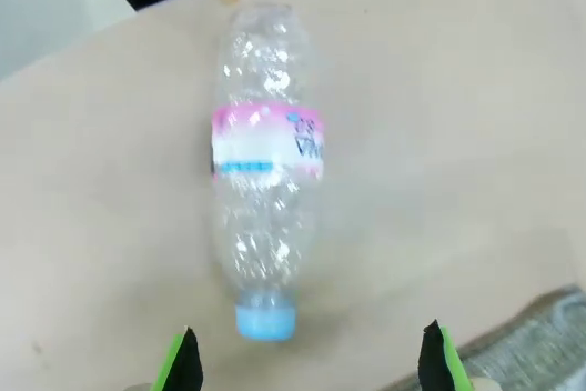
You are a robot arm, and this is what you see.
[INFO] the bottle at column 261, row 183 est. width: 5.5 cm.
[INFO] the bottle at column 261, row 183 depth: 18.8 cm.
